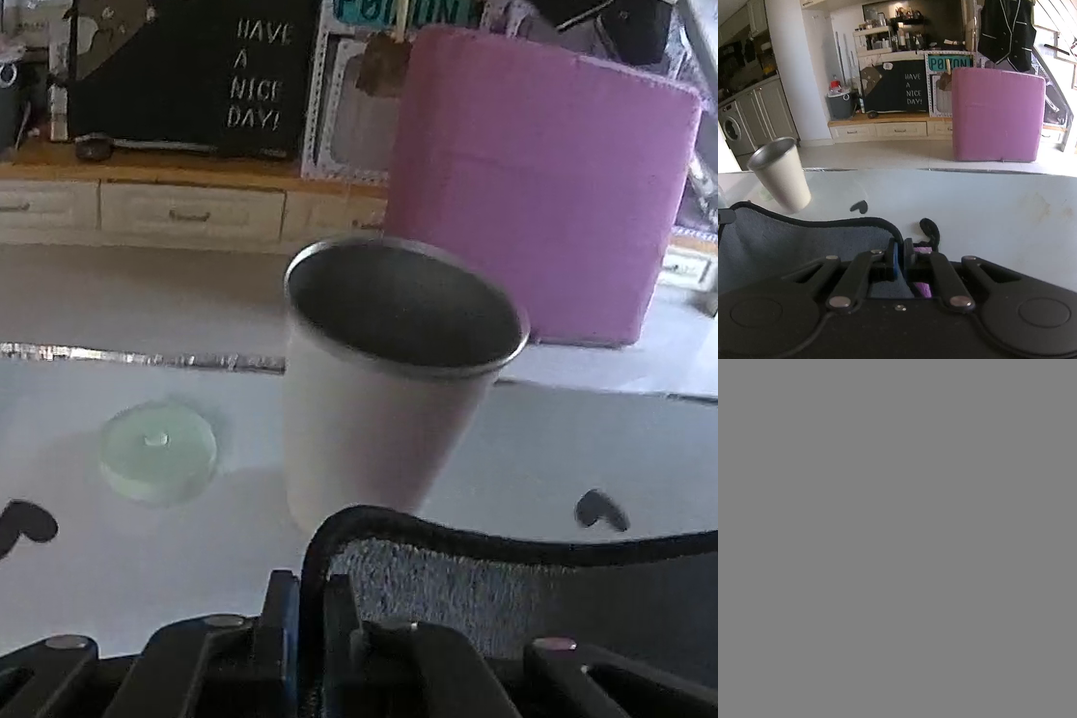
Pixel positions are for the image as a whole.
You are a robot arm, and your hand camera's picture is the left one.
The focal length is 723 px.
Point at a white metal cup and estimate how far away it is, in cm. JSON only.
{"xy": [382, 393], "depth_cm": 21.9}
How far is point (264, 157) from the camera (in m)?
1.798
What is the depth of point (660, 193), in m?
1.602
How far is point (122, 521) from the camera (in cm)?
28.4
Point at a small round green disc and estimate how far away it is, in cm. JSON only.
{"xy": [155, 445], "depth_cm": 30.4}
